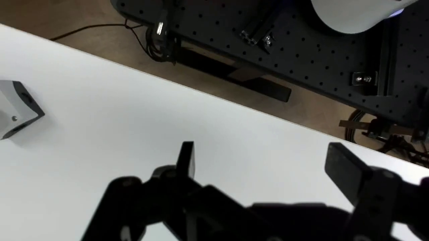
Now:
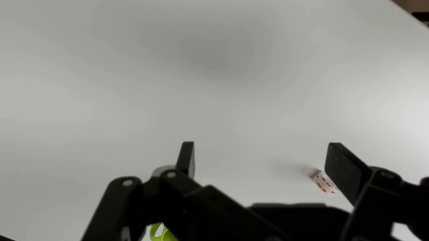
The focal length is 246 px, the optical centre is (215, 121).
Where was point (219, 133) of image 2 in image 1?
out of view
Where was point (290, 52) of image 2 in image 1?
[272, 180]
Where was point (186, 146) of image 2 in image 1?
on the gripper
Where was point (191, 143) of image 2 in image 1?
on the gripper
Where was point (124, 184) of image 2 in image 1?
on the gripper
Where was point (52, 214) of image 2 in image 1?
out of view
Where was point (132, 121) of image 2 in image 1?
out of view
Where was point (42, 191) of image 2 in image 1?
out of view
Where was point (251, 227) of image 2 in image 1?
on the gripper
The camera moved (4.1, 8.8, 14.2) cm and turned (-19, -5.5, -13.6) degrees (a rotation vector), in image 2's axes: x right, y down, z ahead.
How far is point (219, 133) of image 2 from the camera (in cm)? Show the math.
Match in image 1: out of view, so can't triangulate
Depth ≈ 43.2 cm
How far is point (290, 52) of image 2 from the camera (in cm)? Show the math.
Match in image 1: (272, 180)
Lens distortion: small
With the camera's turn undone = (272, 180) rotated by (19, 5.5, 13.6) degrees = (289, 113)
Shift in y = 113 - 52 = 61 px
Pixels from centre = 113 - 121 = -8 px
Depth = (focal length * move down - pixels from centre * move ahead) / shift = (246 * 8.8 - (-8) * 14.2) / 61 = (2164.8 - (-113.6)) / 61 = 2278.4 / 61 = 37.4 cm
